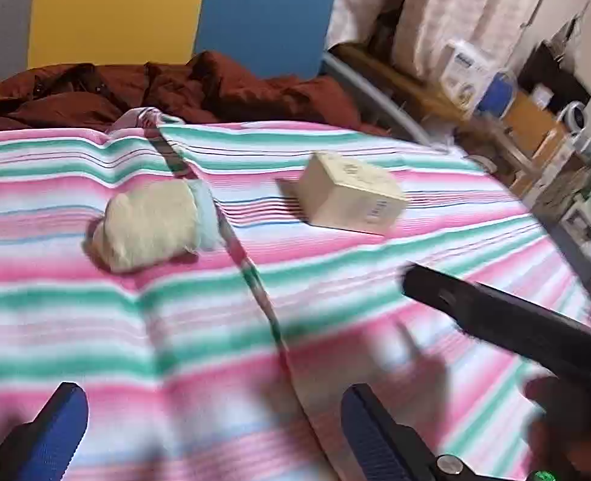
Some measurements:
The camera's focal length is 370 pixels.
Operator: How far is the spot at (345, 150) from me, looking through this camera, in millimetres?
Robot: around 472 millimetres
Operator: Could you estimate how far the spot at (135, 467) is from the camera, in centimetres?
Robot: around 13.7 centimetres
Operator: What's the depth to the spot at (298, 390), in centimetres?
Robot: around 20.2 centimetres
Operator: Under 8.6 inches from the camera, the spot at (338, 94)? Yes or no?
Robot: no
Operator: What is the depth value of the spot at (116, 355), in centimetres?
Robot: around 17.5 centimetres
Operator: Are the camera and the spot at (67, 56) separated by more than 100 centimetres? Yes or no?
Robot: no
